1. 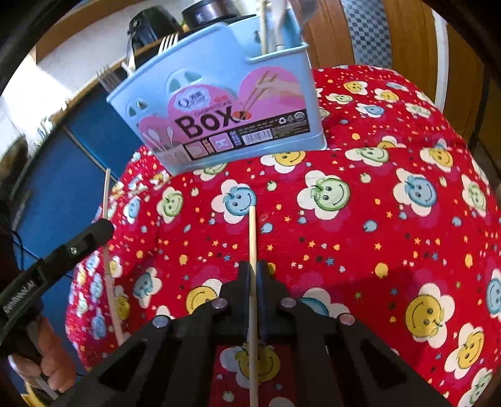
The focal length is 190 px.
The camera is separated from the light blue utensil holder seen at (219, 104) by thirteen centimetres.
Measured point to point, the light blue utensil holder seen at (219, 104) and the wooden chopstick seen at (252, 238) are eleven centimetres apart.
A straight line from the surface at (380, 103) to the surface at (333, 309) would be twenty-five centimetres long.
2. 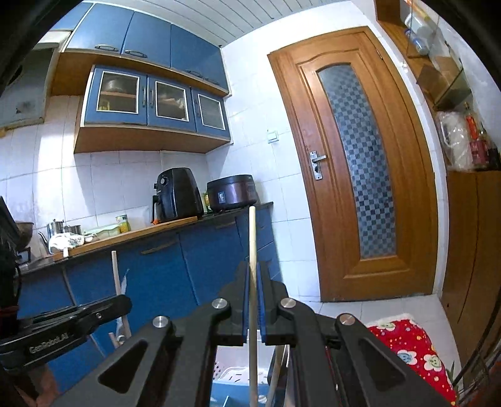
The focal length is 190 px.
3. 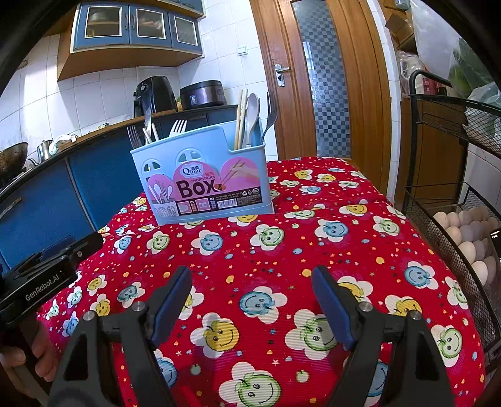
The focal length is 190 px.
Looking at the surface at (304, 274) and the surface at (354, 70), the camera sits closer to the surface at (304, 274).
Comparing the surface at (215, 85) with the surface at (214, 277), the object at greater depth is the surface at (215, 85).
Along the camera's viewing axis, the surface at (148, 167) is twenty-four centimetres out.
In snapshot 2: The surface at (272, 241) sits one hundred thirty-three centimetres from the camera.
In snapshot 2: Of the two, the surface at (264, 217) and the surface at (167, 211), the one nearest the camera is the surface at (167, 211).
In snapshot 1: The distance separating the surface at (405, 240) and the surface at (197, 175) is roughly nineteen centimetres.
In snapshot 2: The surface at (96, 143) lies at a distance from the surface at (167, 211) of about fifty-eight centimetres.
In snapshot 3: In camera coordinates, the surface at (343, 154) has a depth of one hundred twenty-one centimetres.
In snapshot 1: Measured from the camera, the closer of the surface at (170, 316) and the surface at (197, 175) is the surface at (170, 316).
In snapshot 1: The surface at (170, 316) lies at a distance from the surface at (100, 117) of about sixty-two centimetres.
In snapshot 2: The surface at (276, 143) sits one hundred twenty-five centimetres from the camera.
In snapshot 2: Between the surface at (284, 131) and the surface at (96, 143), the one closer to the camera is the surface at (96, 143).
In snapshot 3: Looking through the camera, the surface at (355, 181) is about thirty-two centimetres away.
